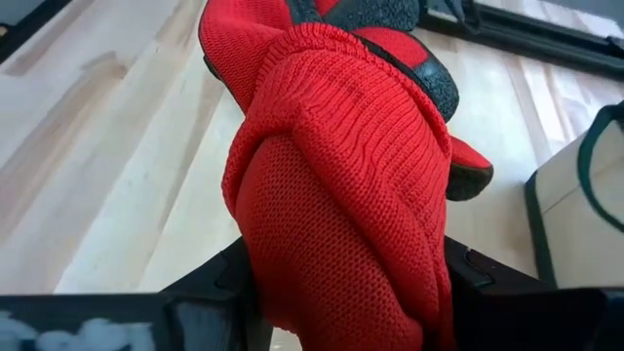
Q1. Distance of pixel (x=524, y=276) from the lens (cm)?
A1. about 6.3 cm

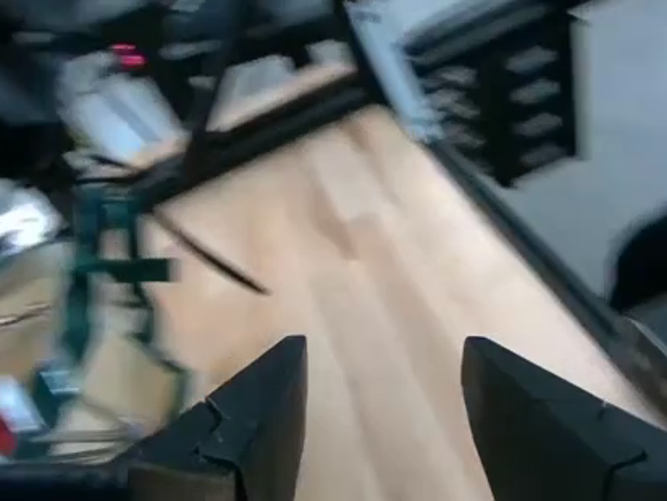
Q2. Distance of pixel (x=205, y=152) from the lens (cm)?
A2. about 57.2 cm

